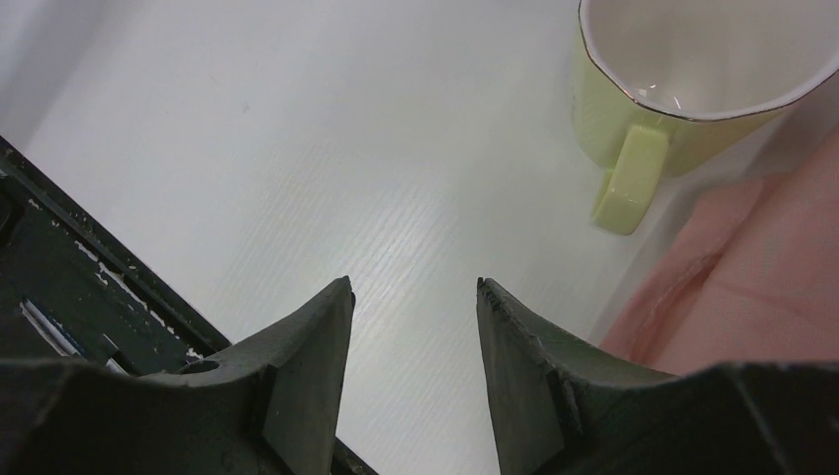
- To be placed on the yellow-green china mug near (x=692, y=68), does the pink cloth near (x=735, y=301) have to go down or up in the frame?
- up
- In this wrist photo, which way must the yellow-green china mug near (x=692, y=68) be shifted sideways to sit at the horizontal centre?
- left
- As the picture shows it, must the pink cloth near (x=735, y=301) be moved right or left so that it lines up with the unmoving gripper?
- left
